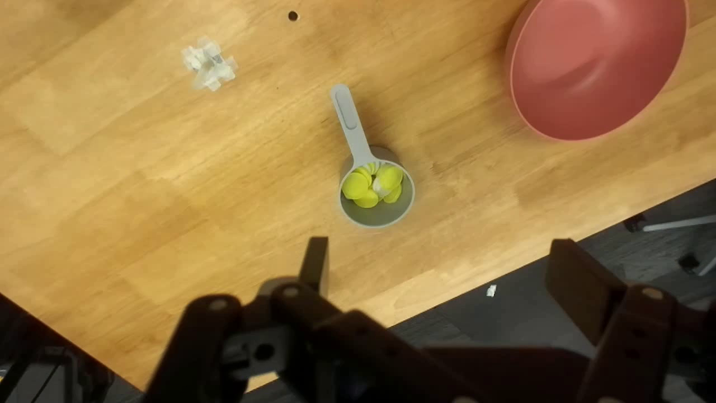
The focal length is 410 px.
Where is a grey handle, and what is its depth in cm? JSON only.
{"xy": [342, 97], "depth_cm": 40.4}
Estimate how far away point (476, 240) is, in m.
0.58
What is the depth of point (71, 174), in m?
0.47
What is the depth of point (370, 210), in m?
0.50
